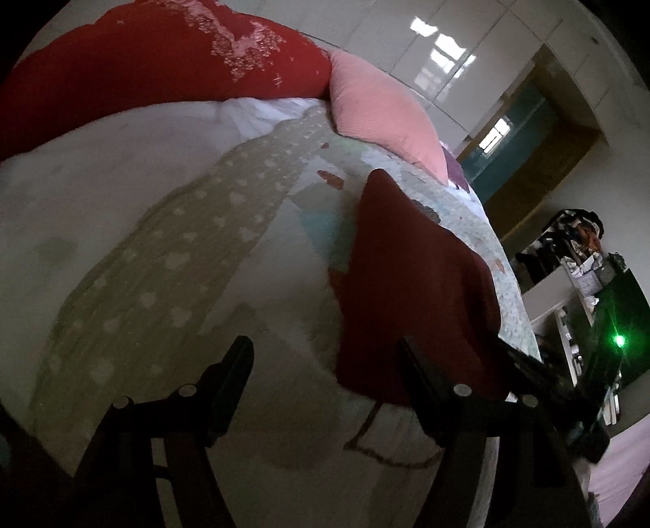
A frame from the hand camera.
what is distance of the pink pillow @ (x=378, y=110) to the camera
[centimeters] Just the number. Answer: 48.9
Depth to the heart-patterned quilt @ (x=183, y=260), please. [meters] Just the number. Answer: 0.163
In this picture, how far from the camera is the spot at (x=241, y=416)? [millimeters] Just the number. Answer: 128
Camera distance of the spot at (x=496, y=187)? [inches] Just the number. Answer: 106.2
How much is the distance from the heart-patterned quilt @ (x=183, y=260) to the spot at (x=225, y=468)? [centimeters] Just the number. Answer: 14.3
